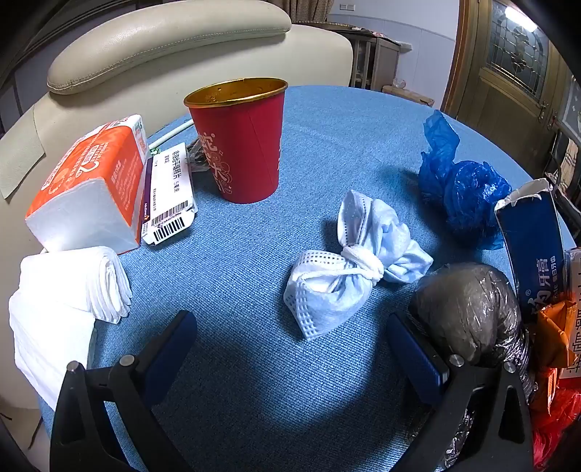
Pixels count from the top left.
Prompt: Report the depth value at the barcode. Tell me briefly.
Response: 13.4 cm, roughly.

Prompt: what depth is the spot at <343, 224> at
Tell me briefly.
Response: Estimated at 12.7 cm.

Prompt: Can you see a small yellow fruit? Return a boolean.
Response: False

Prompt: Locate the bunched blue plastic bag and estimate the distance from the camera (centimetres).
Response: <461, 189>, 12.1 cm

Prompt: Find any table. Give the pixel, then the depth in centimetres.
Response: <254, 381>, 9.6 cm

